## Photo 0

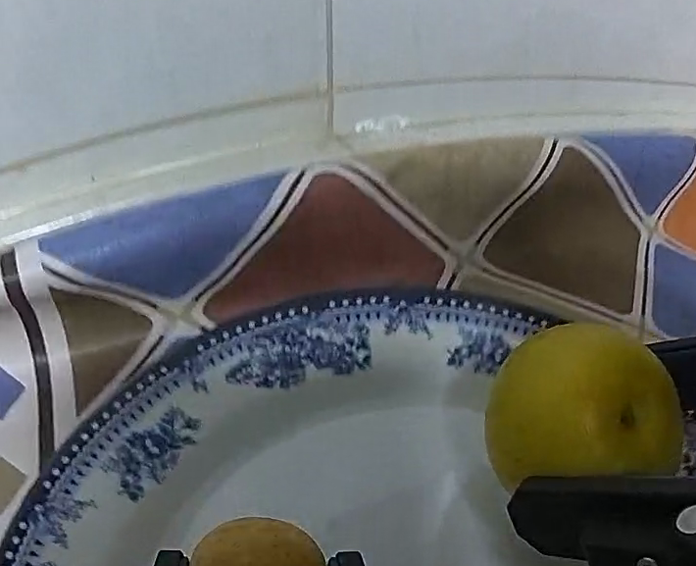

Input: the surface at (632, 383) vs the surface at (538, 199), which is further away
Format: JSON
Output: {"answer": "surface at (538, 199)"}
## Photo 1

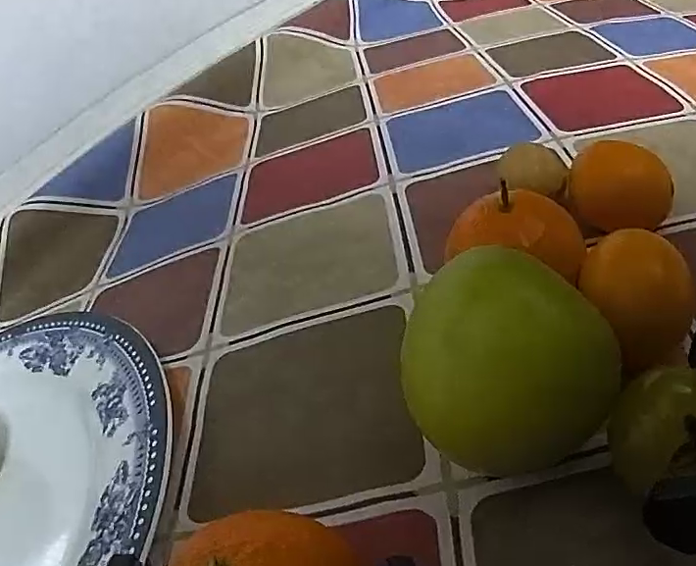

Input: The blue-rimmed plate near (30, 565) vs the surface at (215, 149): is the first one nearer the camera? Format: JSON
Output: {"answer": true}
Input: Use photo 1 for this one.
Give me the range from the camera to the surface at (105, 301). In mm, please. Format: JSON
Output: {"answer_mm": 270}
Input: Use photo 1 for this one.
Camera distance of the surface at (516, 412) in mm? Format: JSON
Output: {"answer_mm": 111}
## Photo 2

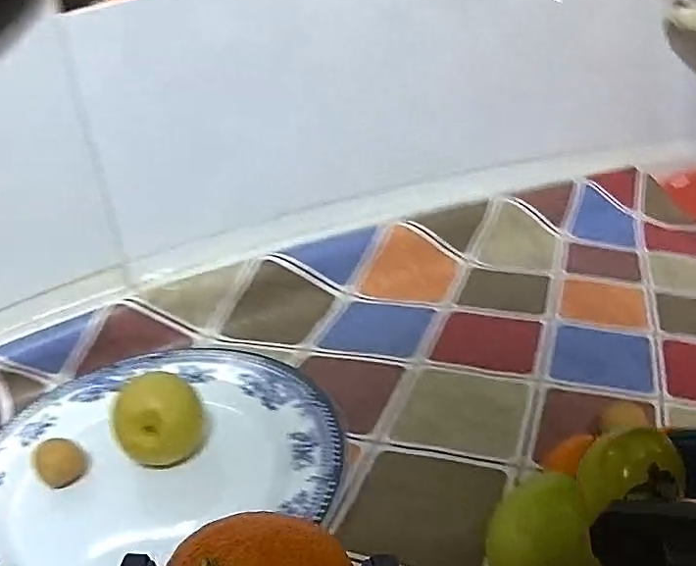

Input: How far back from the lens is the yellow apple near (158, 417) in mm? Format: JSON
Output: {"answer_mm": 282}
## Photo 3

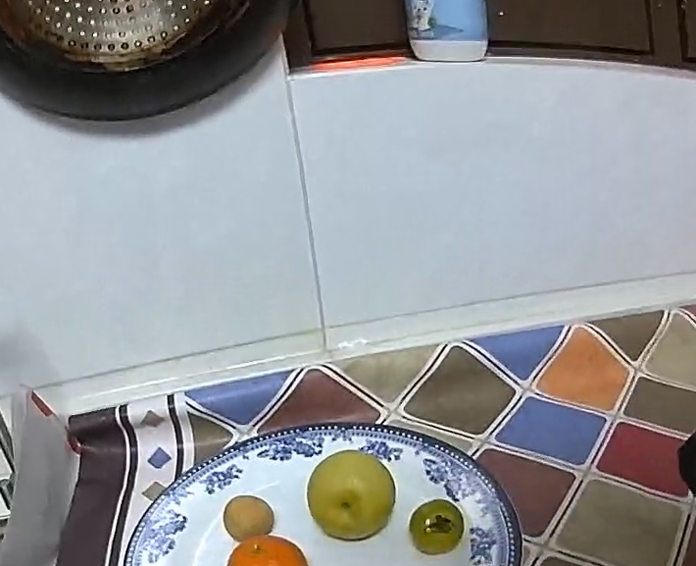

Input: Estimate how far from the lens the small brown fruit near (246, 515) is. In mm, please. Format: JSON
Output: {"answer_mm": 319}
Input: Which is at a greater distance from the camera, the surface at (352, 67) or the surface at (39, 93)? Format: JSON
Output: {"answer": "surface at (352, 67)"}
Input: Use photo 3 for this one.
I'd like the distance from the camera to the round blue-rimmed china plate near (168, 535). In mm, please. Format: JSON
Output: {"answer_mm": 319}
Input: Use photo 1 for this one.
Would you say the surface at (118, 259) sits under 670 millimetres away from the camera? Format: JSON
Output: {"answer": true}
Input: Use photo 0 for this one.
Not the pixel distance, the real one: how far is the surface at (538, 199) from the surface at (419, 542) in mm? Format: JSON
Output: {"answer_mm": 151}
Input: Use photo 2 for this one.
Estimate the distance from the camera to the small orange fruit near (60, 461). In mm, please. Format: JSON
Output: {"answer_mm": 283}
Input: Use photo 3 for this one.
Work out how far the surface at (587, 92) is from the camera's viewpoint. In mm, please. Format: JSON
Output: {"answer_mm": 445}
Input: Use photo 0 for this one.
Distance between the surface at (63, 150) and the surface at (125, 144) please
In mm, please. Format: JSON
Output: {"answer_mm": 21}
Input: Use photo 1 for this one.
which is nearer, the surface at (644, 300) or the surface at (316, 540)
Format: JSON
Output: {"answer": "surface at (316, 540)"}
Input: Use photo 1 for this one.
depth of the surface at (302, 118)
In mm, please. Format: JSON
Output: {"answer_mm": 366}
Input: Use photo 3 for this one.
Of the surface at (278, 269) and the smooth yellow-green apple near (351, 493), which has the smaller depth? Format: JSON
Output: {"answer": "smooth yellow-green apple near (351, 493)"}
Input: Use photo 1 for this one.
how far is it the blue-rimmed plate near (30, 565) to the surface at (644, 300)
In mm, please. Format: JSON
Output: {"answer_mm": 190}
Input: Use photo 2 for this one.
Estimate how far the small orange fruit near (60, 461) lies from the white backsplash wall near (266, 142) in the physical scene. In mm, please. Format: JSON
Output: {"answer_mm": 268}
